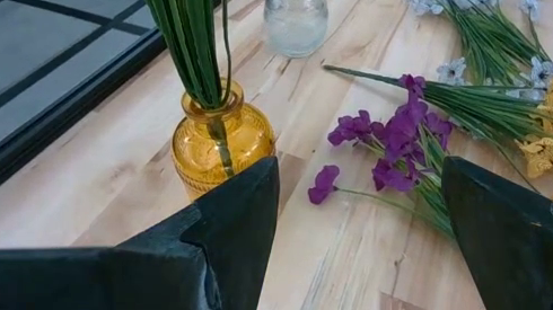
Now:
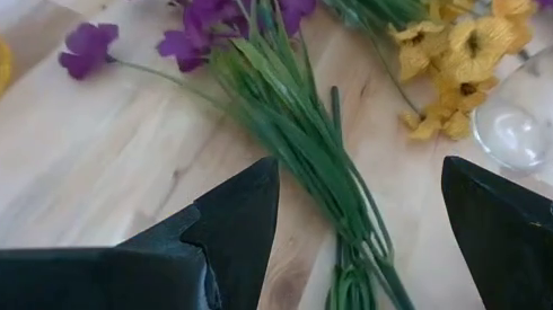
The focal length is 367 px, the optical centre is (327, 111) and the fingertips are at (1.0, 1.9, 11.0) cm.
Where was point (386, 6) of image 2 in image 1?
[507, 124]
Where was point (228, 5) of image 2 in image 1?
[408, 144]
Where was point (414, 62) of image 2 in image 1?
[541, 165]
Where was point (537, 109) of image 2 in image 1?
out of view
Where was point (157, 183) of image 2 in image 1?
[386, 271]
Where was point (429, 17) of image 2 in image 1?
[543, 131]
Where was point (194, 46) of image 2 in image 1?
[385, 173]
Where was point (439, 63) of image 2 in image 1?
out of view
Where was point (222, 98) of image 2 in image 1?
[409, 205]
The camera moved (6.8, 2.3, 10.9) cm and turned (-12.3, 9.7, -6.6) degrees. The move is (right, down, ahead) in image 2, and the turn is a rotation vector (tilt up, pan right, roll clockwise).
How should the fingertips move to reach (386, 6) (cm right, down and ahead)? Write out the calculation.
Match in image 1: (507, 124)
Lens distortion: small
Without the rotation = (507, 124) rotated by (12.3, -9.7, 6.6) degrees = (438, 62)
Shift in y = 62 − 6 = 56 px
Pixels from centre = 62 − 111 = -49 px
Depth = (focal length × move down − pixels from centre × move ahead) ÷ shift = (367 × 2.3 − (-49) × 10.9) ÷ 56 = (844.1 − (-534.1)) ÷ 56 = 1378.2 ÷ 56 = 24.6 cm
Right of the camera = (x − centre x) × depth ÷ focal length = (386 − 327) × 24.6 ÷ 367 = 4.0 cm
Down from the camera = (y − centre y) × depth ÷ focal length = (6 − 111) × 24.6 ÷ 367 = -7.0 cm
Offset = (right, down, depth) − fingertips = (4.0, -7.0, 24.6) − (1.0, 1.9, 11.0) = (3.0, -8.9, 13.6) cm
Between the fingers? no
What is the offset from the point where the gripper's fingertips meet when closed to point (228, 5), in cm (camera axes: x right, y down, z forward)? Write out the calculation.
Match in image 1: (408, 144)
Lens distortion: small
Without the rotation = (408, 144) rotated by (12.3, -9.7, 6.6) degrees = (345, 70)
Shift in x = 345 − 228 = 117 px
Pixels from centre = 345 − 327 = 18 px
Depth = (focal length × move right − pixels from centre × move ahead) ÷ shift = (367 × 6.8 − 18 × 10.9) ÷ 117 = (2495.6 − 196.2) ÷ 117 = 2299.4 ÷ 117 = 19.7 cm
Right of the camera = (x − centre x) × depth ÷ focal length = (228 − 327) × 19.7 ÷ 367 = -5.3 cm
Down from the camera = (y − centre y) × depth ÷ focal length = (5 − 111) × 19.7 ÷ 367 = -5.7 cm
Offset = (right, down, depth) − fingertips = (-5.3, -5.7, 19.7) − (1.0, 1.9, 11.0) = (-6.3, -7.6, 8.7) cm
Between the fingers? no
